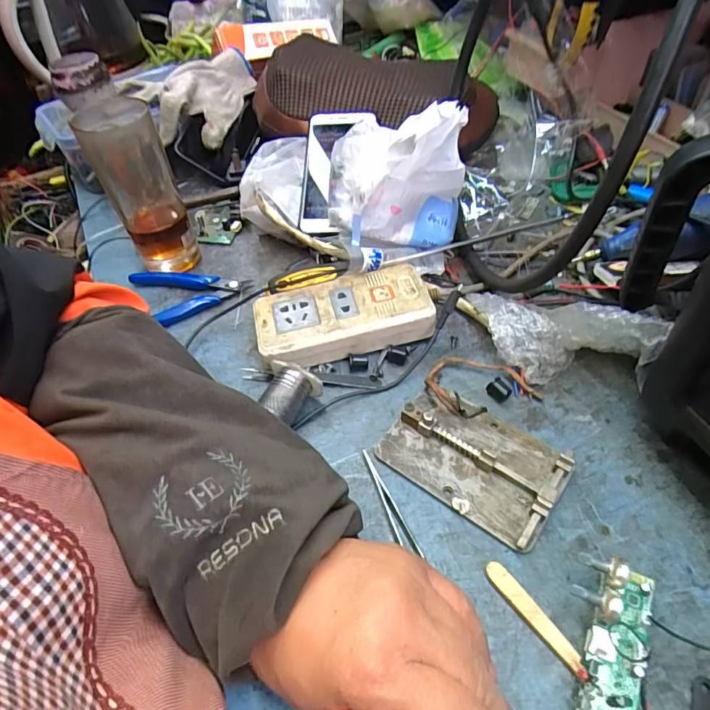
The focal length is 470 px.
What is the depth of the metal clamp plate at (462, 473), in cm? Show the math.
Edges: (389, 428), (550, 515)
Actual size ≈ 12.7 cm
Apparent size = √((550 - 389)² + (515 - 428)²) = 183 px
Distance from the camera = focal length × actual size / apparent size = 470 × 12.7 / 183 = 32.6 cm
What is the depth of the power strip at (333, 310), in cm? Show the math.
Edges: (256, 342), (432, 299)
Actual size ≈ 15.5 cm
Apparent size = √((432 - 256)² + (342 - 299)²) = 181 px
Distance from the camera = focal length × actual size / apparent size = 470 × 15.5 / 181 = 40.2 cm
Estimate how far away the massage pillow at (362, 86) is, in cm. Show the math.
Edges: (257, 82), (499, 107)
Actual size ≈ 27.6 cm
Apparent size = √((499 - 257)² + (107 - 82)²) = 243 px
Distance from the camera = focal length × actual size / apparent size = 470 × 27.6 / 243 = 53.4 cm
